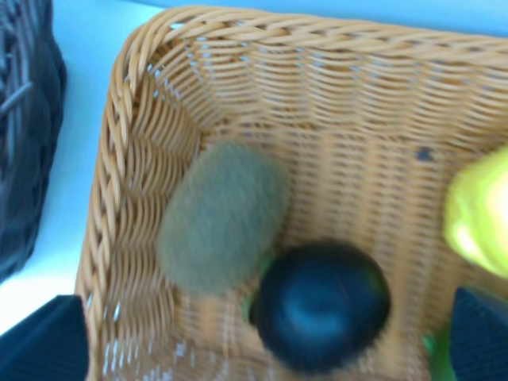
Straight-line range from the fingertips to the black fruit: 8.4cm.
